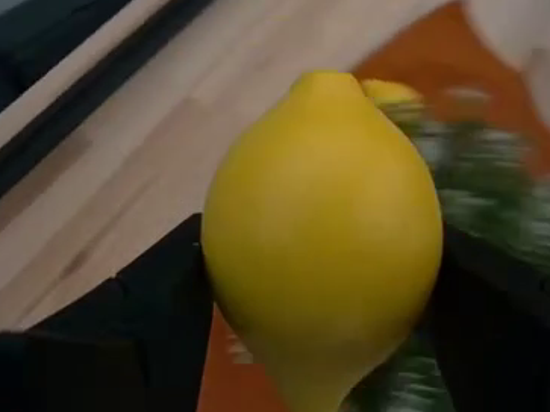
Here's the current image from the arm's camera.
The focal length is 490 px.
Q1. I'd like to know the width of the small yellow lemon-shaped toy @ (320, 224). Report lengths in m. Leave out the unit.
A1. 0.046

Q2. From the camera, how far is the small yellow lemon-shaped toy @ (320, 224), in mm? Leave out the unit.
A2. 79

